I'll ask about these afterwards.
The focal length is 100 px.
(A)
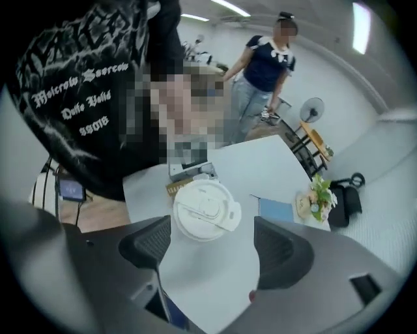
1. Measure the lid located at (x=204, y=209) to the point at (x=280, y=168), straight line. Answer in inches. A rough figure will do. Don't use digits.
twenty-two inches
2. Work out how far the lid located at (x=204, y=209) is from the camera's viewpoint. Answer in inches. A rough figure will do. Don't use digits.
five inches
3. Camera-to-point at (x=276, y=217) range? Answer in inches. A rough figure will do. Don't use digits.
thirteen inches
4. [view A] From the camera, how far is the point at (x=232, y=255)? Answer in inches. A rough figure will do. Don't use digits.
ten inches
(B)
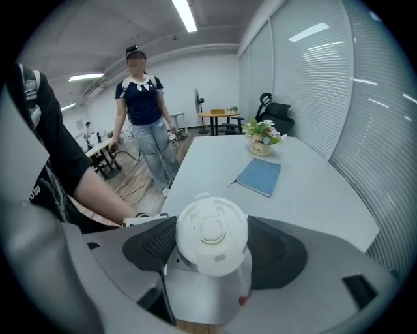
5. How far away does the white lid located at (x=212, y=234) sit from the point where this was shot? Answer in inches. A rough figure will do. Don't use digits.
three inches
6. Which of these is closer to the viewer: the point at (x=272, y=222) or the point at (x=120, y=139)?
the point at (x=272, y=222)
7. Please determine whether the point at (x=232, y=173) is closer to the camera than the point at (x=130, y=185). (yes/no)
yes
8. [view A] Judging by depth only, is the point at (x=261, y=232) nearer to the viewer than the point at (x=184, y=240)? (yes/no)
yes
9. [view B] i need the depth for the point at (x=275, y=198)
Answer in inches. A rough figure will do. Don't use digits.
twelve inches
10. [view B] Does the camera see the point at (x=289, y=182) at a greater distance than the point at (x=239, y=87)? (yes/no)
no
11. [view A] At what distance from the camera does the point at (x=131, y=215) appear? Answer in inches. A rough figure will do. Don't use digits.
nine inches
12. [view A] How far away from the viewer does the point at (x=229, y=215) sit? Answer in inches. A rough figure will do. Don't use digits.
five inches
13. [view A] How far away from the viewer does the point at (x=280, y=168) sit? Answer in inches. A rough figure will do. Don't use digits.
twenty inches
